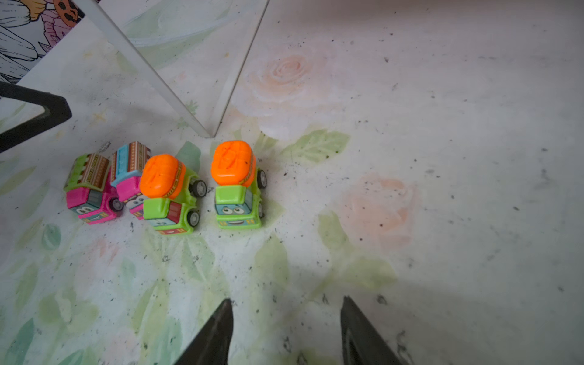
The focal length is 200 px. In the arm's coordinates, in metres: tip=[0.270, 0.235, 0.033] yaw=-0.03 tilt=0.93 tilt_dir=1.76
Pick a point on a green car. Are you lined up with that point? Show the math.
Green car: at (238, 200)
Spot straight below the gripper: (297, 306)
Gap right in the picture ≈ -0.028 m
Gap up in the picture ≈ 0.053 m
Picture right, in the arm's axes = (cos(yaw), sin(yaw)) = (cos(-0.03), sin(-0.03)) = (1.000, -0.030)
Picture up, in the arm's axes = (-sin(yaw), cos(yaw)) = (0.030, 1.000)
Move = gap right · picture right + gap up · picture up = -0.028 · (1.000, -0.030) + 0.053 · (0.030, 1.000) = (-0.026, 0.054) m
New position = tip + move = (0.270, 0.235) + (-0.026, 0.054) = (0.244, 0.289) m
Length of the move = √((-0.026)² + 0.054²) = 0.060 m
Lined up (within 0.02 m)? 0.060 ≥ 0.02, so no
